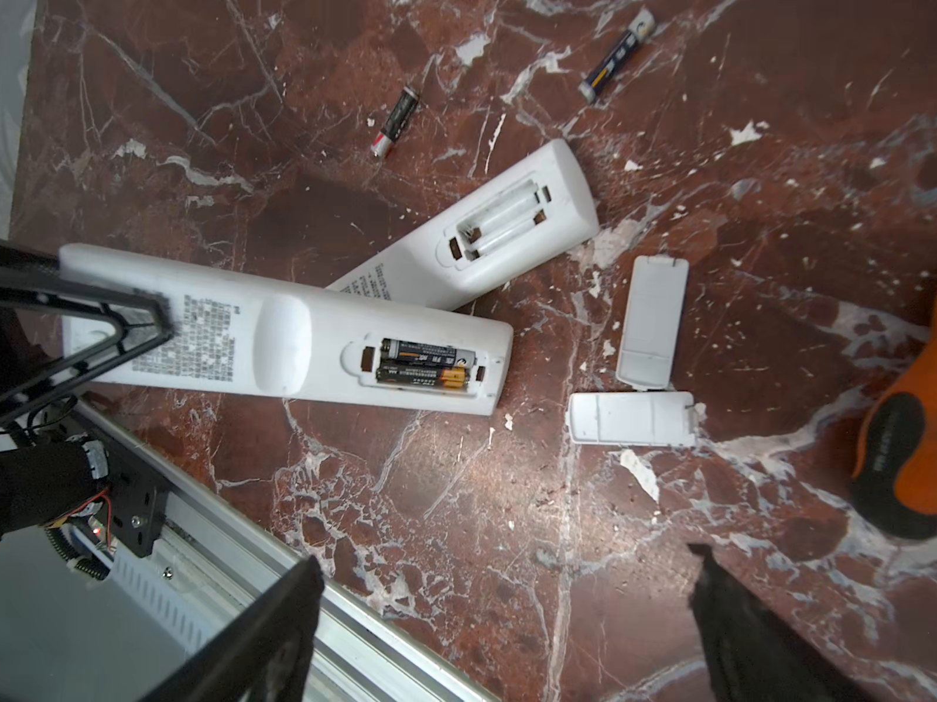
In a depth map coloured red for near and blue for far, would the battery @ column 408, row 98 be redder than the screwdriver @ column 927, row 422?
no
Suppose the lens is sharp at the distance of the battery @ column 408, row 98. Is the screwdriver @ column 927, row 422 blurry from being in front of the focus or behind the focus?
in front of the focus
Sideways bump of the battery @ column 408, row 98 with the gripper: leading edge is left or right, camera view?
left
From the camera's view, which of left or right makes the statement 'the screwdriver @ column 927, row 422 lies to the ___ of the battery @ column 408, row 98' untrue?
left
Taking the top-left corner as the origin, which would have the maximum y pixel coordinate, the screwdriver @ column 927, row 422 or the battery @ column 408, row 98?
the screwdriver
